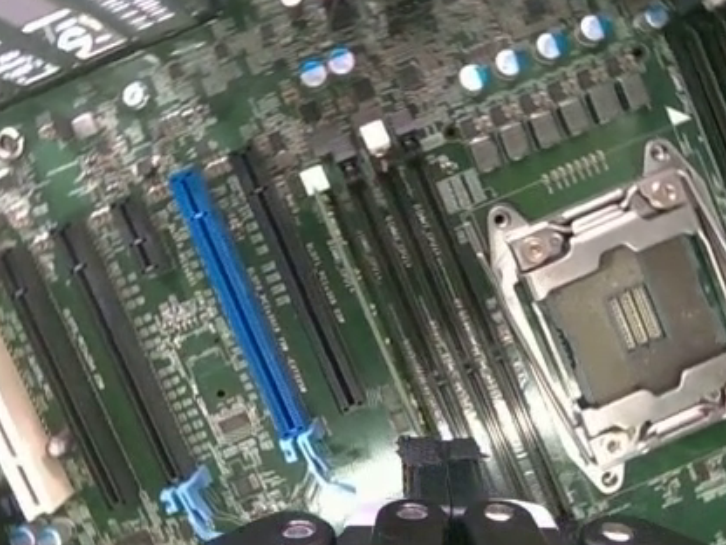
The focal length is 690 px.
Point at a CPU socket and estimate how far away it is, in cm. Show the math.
Position in the image: (636, 310)
Endpoints: (589, 200), (691, 430)
Span in the image = √((691 − 589)² + (430 − 200)²) = 252 px
Actual span ≈ 8.3 cm
Depth = focal length × actual span ÷ span in the image = 690 × 8.3 ÷ 252 = 22.7 cm
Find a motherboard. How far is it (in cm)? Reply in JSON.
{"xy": [515, 186], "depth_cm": 22.4}
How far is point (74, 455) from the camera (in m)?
0.225
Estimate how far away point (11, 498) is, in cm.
22.0
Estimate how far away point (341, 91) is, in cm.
22.1
